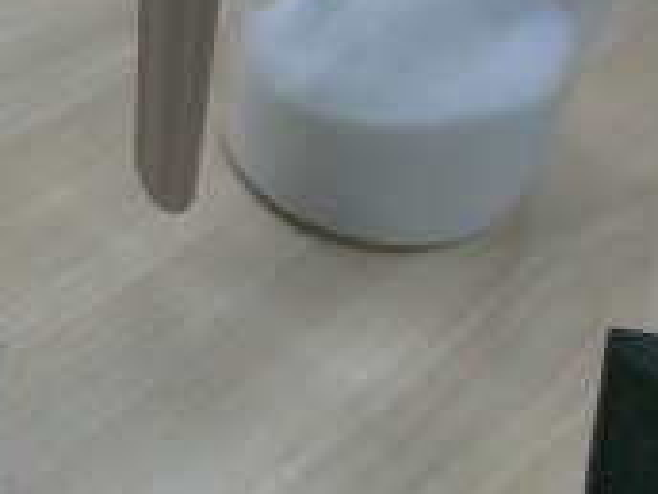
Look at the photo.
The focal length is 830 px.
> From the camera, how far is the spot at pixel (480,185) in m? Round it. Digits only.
0.19
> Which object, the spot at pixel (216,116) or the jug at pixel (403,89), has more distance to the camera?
spot at pixel (216,116)
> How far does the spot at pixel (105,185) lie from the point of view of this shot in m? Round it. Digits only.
0.20
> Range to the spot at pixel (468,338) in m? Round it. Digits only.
0.18
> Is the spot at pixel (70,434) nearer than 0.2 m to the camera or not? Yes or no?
yes
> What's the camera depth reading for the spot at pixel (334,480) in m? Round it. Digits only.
0.16
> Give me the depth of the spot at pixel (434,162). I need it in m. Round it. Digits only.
0.18
